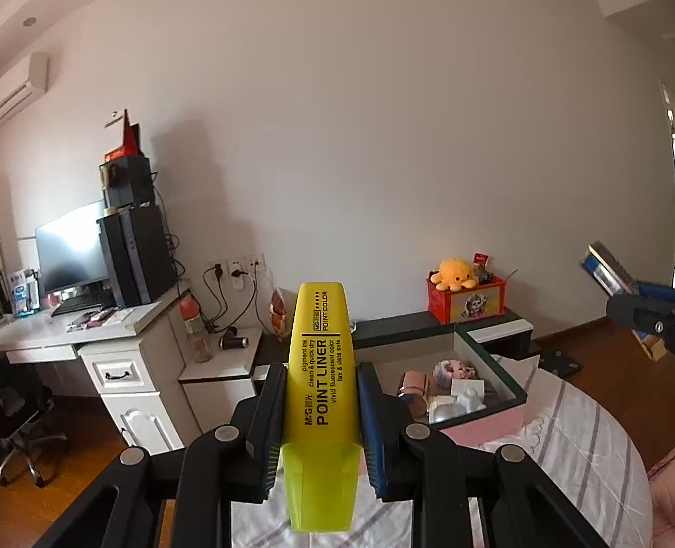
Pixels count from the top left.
Prompt: What's the length of the vector from point 483,243 to point 326,100 (m)?
Response: approx. 1.01 metres

Prompt: What's the length of the vector from point 208,126 to the yellow highlighter at 323,379 (m)?
Response: approx. 1.44 metres

Prompt: What's the length of the vector from point 257,196 to point 395,131 (m)?
Response: approx. 0.68 metres

